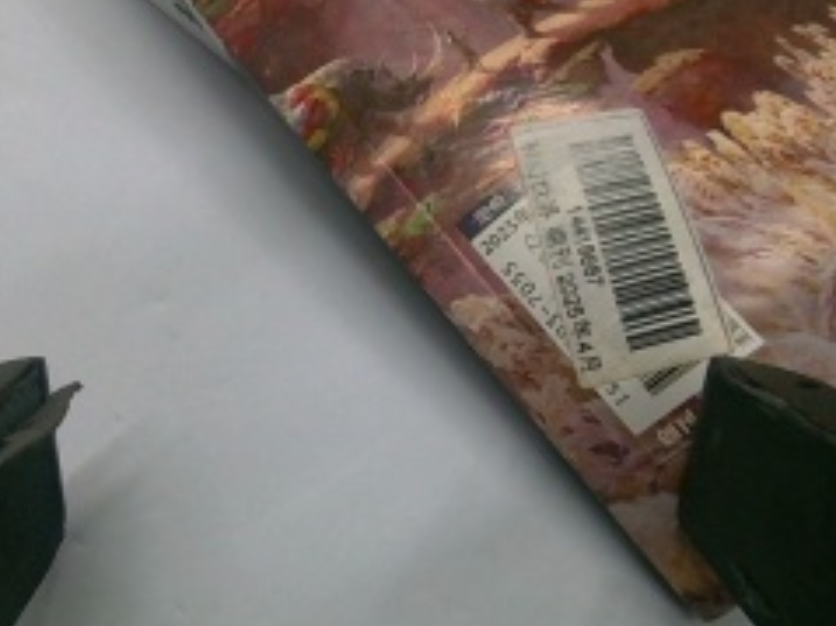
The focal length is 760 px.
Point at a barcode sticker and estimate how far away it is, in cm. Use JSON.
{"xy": [631, 246], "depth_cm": 11.9}
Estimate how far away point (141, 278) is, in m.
0.13
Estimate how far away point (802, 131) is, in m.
0.13
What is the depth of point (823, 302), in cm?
10.4
